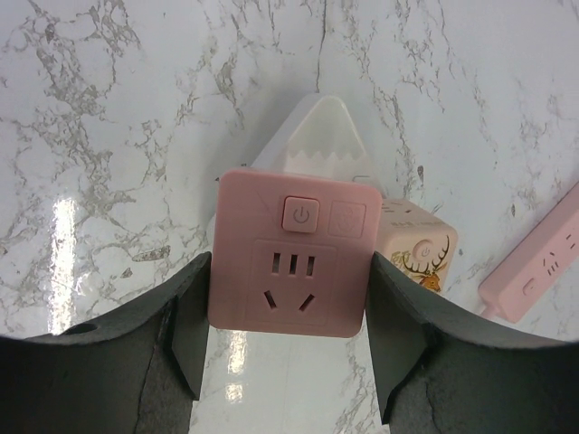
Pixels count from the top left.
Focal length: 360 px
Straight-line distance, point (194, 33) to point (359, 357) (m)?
0.298 metres.
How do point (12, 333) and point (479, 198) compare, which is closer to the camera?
Point (12, 333).
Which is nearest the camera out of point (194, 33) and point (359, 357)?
Point (194, 33).
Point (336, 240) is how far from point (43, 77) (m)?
0.218 metres.
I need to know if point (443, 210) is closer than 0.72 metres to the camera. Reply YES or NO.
YES.
